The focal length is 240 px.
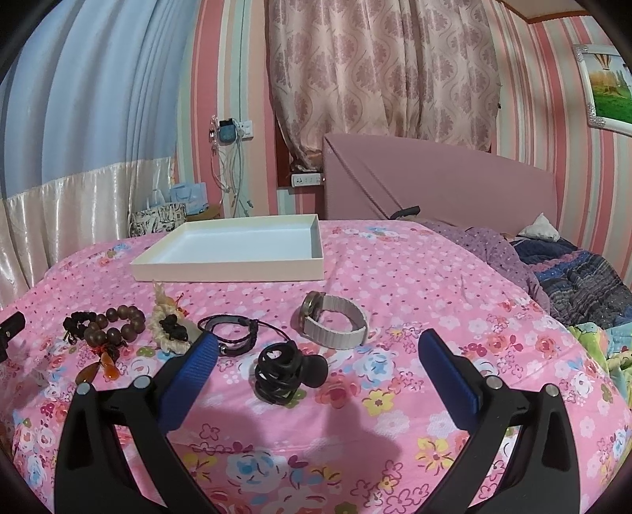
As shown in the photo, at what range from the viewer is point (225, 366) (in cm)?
19.2

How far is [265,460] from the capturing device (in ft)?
0.39

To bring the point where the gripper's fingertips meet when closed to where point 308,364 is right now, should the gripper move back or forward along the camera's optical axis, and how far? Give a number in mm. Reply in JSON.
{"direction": "forward", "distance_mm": 41}

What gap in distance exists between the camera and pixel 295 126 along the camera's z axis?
1.02 meters

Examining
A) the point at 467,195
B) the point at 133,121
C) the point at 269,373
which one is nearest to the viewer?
the point at 269,373

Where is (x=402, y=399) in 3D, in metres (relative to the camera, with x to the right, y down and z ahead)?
(0.066, 0.109, 0.159)

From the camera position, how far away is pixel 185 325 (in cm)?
21.7

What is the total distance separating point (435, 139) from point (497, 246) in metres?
0.73

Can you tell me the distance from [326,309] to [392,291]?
94mm

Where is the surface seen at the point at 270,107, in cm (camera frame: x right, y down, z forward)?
(-22.4, -73.9, 100.5)

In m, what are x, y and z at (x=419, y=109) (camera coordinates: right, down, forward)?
(0.546, -0.797, 1.038)

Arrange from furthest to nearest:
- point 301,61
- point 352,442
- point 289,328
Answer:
1. point 301,61
2. point 289,328
3. point 352,442

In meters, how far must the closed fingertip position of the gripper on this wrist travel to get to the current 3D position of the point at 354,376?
0.09

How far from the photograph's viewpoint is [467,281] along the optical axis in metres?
0.32

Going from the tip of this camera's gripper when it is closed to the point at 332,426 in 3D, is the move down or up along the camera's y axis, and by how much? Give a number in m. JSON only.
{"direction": "down", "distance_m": 0.081}

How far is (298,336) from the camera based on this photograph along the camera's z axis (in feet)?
0.78

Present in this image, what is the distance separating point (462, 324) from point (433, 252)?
211mm

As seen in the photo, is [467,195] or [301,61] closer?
[301,61]

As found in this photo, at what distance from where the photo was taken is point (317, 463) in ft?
0.38

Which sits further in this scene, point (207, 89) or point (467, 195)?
point (467, 195)

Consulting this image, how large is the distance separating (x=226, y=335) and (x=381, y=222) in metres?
0.48

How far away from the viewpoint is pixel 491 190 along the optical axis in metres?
1.17

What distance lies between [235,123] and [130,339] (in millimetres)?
1117

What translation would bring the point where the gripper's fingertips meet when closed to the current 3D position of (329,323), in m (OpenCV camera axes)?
(0.012, 0.033, 0.129)

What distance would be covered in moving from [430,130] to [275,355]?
1.38 metres

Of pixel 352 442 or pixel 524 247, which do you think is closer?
pixel 352 442

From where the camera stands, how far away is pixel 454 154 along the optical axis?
44.01 inches
